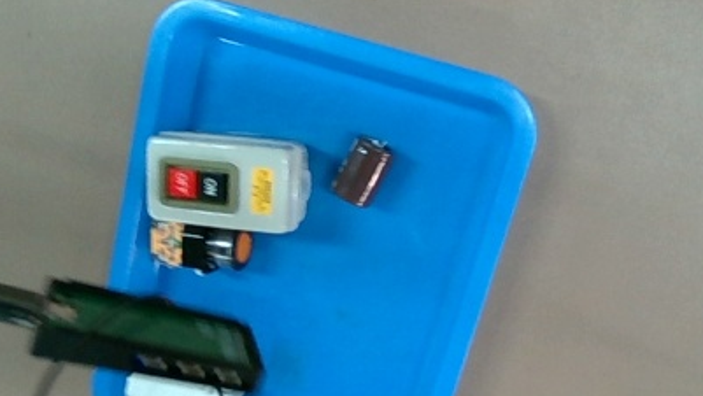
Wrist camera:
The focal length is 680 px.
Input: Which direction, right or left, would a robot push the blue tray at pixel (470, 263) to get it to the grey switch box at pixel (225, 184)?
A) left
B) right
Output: A
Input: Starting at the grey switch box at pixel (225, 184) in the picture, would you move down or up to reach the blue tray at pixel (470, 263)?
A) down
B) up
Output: A
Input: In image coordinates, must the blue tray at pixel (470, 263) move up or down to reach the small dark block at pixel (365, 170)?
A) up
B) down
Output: A
